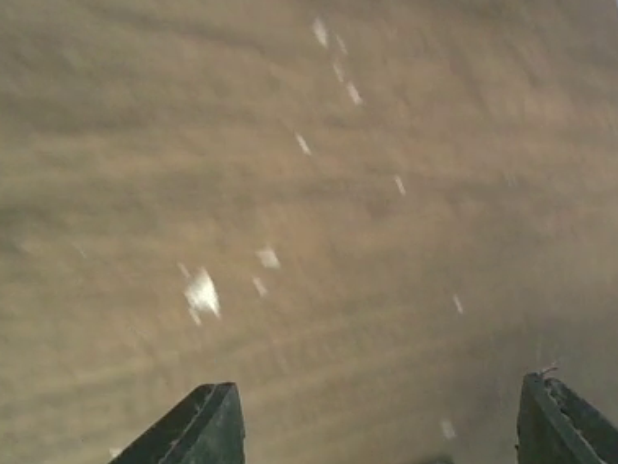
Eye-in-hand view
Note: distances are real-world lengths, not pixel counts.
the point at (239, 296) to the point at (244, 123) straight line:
0.097 m
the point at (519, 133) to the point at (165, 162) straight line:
0.314 m
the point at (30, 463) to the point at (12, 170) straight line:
0.116 m
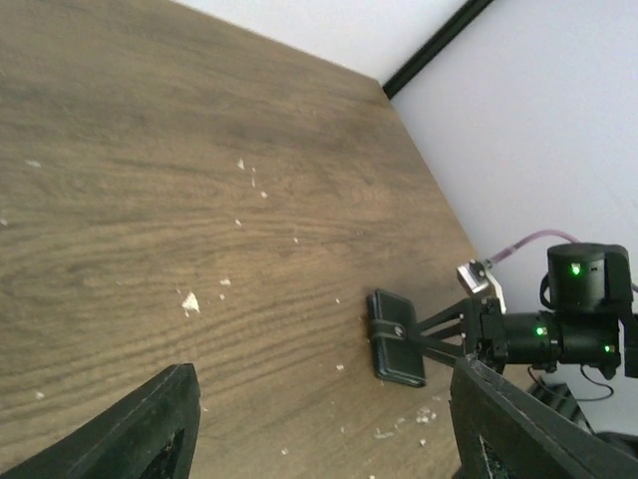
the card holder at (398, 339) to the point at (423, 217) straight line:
0.308 m
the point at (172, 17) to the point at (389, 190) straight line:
0.410 m
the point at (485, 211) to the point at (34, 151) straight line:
0.754 m
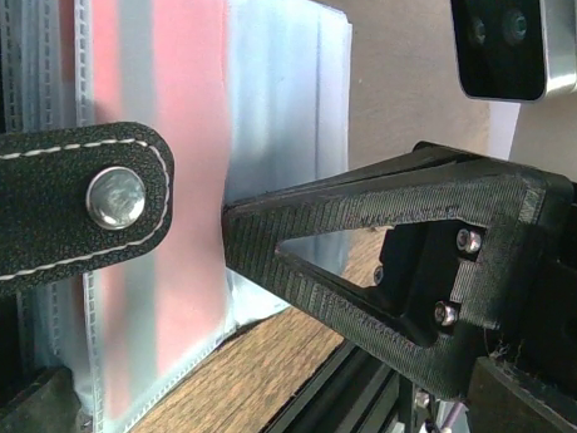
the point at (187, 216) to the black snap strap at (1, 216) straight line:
0.053 m
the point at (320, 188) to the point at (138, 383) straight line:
0.066 m
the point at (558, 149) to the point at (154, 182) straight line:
0.130 m
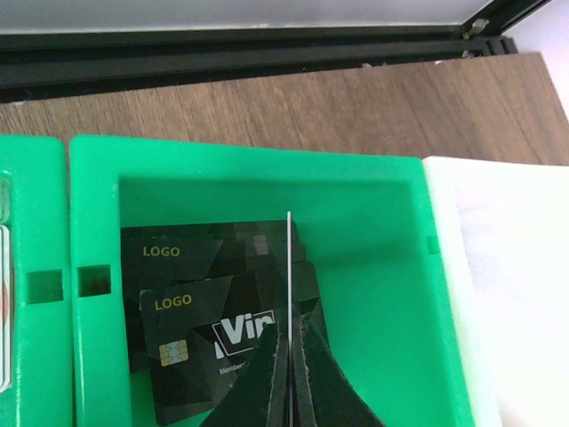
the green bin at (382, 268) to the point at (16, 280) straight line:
0.123 m
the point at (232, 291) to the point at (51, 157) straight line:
0.098 m
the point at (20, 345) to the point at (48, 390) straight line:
0.011 m
